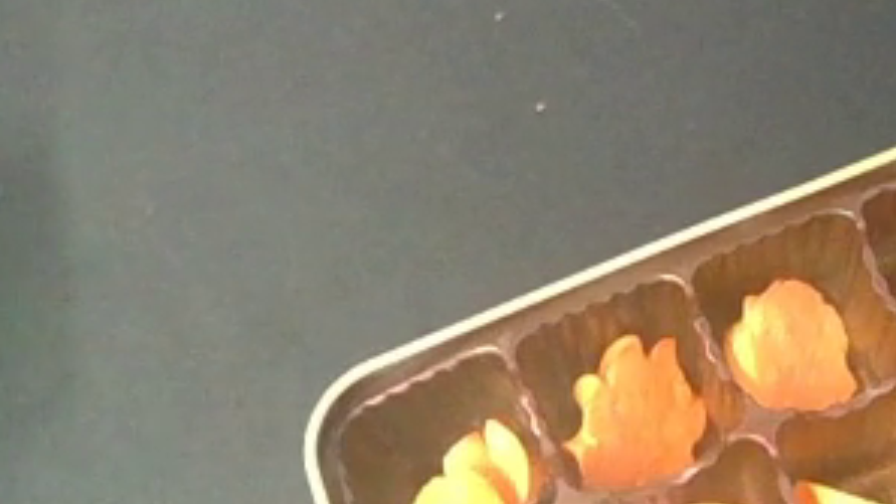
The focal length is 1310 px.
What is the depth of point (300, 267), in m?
0.364
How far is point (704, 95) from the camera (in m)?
0.384
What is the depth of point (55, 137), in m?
0.397
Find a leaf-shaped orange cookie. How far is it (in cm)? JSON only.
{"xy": [791, 339], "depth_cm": 30.2}
